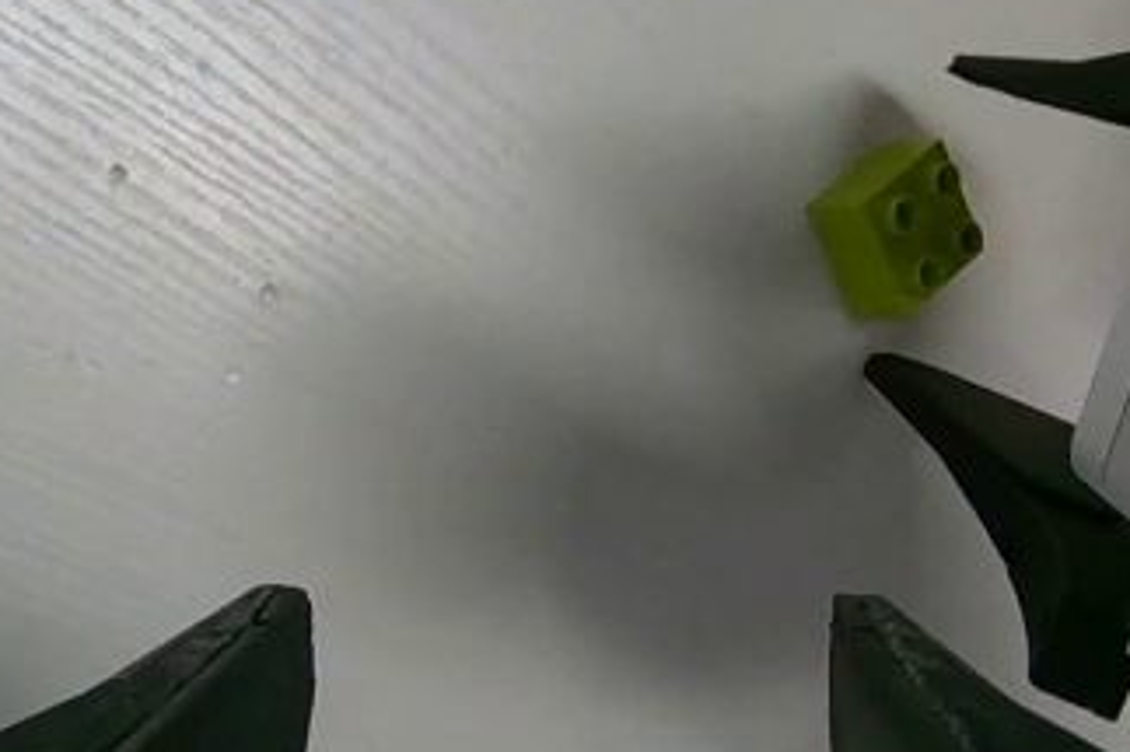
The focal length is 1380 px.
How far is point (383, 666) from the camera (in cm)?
28.1
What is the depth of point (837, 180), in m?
0.334
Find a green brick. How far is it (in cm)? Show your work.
Pixel: (893, 225)
Edges: (869, 159), (930, 301)
Apparent span = √((930 − 869)² + (301 − 159)²) = 155 px
True span ≈ 3.7 cm
Depth = focal length × true span / apparent span = 1380 × 3.7 / 155 = 32.9 cm
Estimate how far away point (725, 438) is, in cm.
32.5
